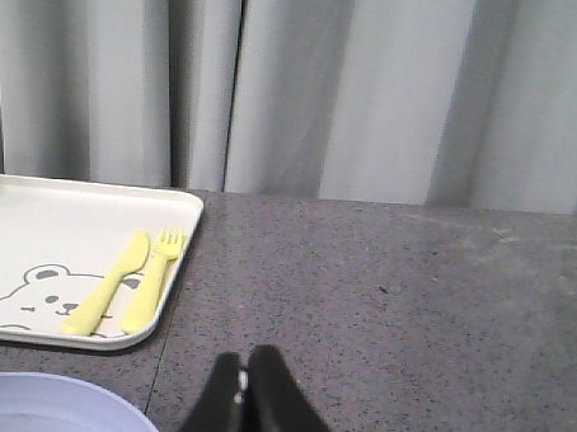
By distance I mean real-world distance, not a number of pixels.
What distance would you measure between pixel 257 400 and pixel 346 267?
1.592 feet

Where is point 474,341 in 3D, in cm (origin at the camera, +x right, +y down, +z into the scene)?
(14.1, 9.5, 48.8)

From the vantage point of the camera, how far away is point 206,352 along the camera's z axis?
0.440m

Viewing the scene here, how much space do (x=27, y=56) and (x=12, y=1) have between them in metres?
0.055

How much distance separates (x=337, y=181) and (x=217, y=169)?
0.470 feet

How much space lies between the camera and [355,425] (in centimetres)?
39.3

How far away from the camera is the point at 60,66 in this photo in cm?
67.7

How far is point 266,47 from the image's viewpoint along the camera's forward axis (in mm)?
643

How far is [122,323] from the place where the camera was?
44.7 centimetres

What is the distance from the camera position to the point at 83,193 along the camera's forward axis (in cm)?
65.4

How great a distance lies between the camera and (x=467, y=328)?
504mm

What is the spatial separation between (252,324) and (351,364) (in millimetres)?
81

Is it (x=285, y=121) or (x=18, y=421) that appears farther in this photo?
(x=285, y=121)

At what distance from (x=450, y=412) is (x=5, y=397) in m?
0.276

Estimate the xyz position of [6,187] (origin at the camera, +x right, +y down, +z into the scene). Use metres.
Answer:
(-0.302, -0.031, 0.654)

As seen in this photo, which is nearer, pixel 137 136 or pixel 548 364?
pixel 548 364

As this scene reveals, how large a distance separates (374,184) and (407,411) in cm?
36.5

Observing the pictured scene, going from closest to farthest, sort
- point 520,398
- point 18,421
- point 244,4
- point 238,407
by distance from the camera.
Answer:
point 238,407, point 18,421, point 520,398, point 244,4

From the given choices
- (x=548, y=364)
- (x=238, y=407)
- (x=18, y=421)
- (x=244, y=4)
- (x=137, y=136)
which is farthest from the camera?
(x=137, y=136)

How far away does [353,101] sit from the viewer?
700 mm

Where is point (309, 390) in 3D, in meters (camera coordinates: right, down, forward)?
(0.014, 0.116, 0.416)

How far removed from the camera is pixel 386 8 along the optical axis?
65.0 centimetres

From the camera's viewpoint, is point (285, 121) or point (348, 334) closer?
point (348, 334)
